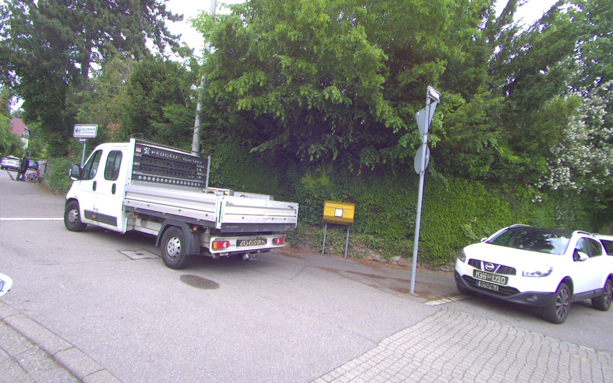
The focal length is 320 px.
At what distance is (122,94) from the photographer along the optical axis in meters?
12.7

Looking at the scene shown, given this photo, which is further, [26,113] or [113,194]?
[26,113]

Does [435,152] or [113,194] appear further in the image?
[435,152]

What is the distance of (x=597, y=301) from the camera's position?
6757 mm

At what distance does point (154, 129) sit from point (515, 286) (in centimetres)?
1102

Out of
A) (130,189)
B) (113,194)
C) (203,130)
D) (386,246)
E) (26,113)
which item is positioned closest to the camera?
(130,189)

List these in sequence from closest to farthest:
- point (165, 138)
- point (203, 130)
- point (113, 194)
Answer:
point (113, 194) → point (203, 130) → point (165, 138)

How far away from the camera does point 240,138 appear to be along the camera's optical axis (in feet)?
30.5

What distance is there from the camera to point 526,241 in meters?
7.39

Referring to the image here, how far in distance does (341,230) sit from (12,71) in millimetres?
18287

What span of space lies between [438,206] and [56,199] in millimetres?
15020

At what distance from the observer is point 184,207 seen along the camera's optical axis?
5269mm

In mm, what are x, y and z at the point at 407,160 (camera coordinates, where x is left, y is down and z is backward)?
(-2652, -1029, -8401)

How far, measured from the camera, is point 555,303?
527cm

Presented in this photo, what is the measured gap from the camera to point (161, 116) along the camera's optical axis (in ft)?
35.7

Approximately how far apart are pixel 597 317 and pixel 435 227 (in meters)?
3.71

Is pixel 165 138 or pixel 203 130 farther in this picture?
pixel 165 138

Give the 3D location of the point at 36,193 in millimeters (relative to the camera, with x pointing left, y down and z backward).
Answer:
(12765, -312, -14795)

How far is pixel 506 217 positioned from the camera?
30.5 feet

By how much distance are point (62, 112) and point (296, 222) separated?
53.9 ft

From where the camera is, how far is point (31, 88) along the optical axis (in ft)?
50.6

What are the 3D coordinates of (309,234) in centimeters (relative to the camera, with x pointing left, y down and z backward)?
(-5, 95, -916)

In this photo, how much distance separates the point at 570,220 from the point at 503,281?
7.82 metres
